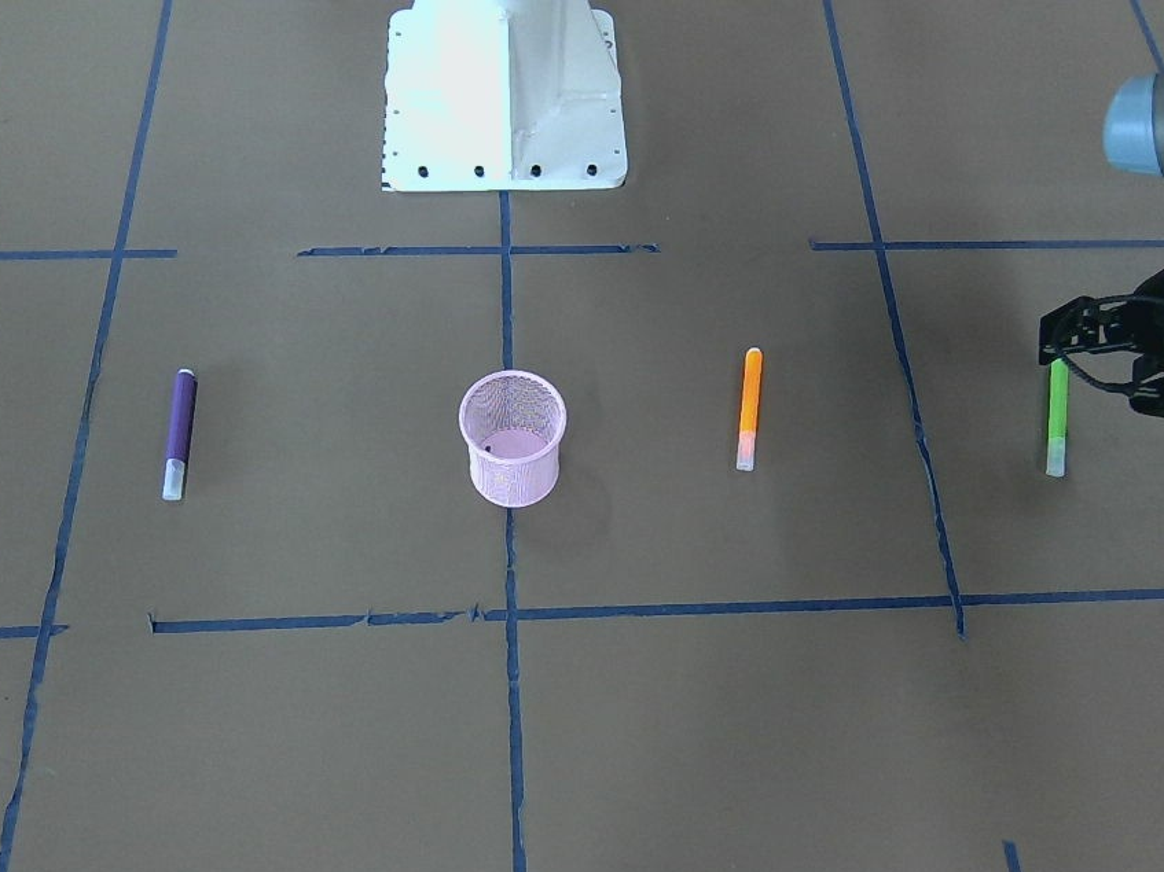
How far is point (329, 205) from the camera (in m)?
1.01
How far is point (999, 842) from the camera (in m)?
0.77
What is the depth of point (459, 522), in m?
0.87
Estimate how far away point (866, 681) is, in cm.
82.2
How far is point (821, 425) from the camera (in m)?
0.93
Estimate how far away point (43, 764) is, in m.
0.77
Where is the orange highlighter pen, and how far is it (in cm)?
(751, 409), 92.1 cm
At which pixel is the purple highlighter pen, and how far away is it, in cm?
(184, 394), 90.0 cm
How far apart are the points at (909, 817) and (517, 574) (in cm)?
38.5
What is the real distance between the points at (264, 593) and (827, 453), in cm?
53.9
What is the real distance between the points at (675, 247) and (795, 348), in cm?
16.8
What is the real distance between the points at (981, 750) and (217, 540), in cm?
69.0
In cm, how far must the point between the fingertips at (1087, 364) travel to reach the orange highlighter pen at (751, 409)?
31.8
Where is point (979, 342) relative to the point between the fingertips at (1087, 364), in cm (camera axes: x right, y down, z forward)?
-7.1, -3.3, 7.5
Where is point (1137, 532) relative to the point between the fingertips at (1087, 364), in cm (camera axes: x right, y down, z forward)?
4.3, 15.8, -0.6
